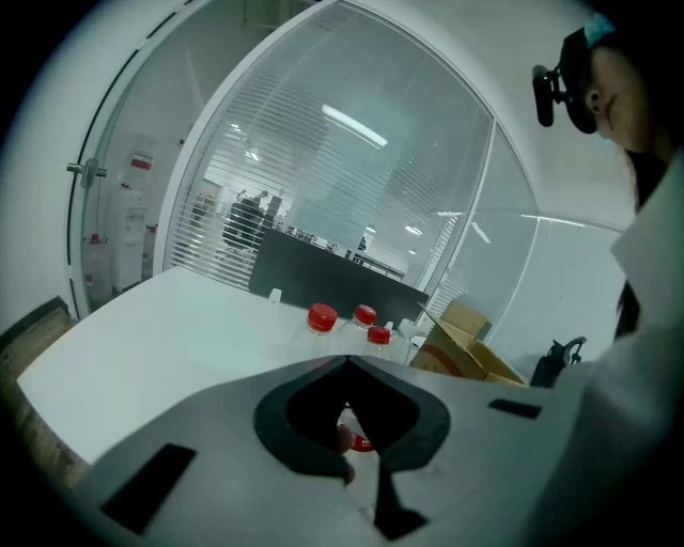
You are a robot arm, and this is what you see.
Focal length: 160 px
Between the open cardboard box near 467,341 and pixel 406,205, how far is it?
roughly 24.9 in
How far does the camera sit from pixel 374,312?
Close to 9.8 in.
Which one is less deep in the scene, pixel 462,354 or the open cardboard box near 467,341?
Pixel 462,354 is the nearer one.
What's the z-distance of pixel 257,318 from the camera?
Around 17.5 in.
Please tell me the depth of pixel 400,327 as seen from the camera.
Looks like 10.8 in.
Distance between pixel 374,312 and pixel 331,190 please
About 21.2 in apart.
Compared with pixel 331,190, is pixel 406,205 farther from the camera?
Yes
Guess how far pixel 299,198 is from the lens.
It's roughly 22.4 in from the lens.
